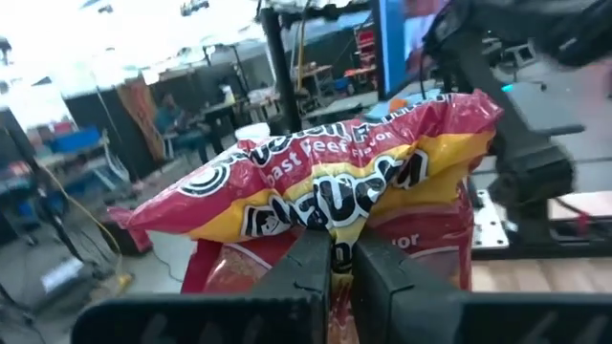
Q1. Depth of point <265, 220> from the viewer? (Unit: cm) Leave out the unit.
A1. 10.7

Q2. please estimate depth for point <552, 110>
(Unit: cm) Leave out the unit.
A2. 84.8

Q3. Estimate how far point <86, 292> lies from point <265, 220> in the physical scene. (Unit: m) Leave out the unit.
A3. 3.453

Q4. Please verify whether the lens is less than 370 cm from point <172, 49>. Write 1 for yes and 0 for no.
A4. 0

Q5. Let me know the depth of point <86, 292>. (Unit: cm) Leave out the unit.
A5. 274.3

